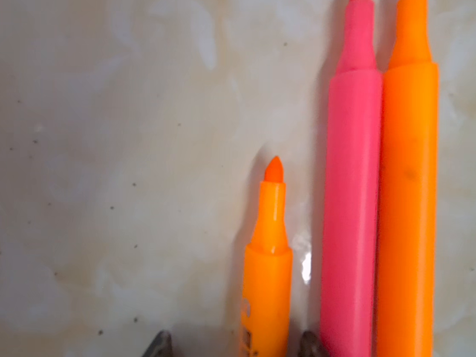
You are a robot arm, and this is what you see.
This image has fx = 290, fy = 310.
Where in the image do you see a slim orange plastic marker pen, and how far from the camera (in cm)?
<268, 283>, 8.5 centimetres
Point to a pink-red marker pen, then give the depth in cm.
<350, 217>, 8.6 centimetres
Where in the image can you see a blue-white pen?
I don't see the blue-white pen anywhere in the frame.
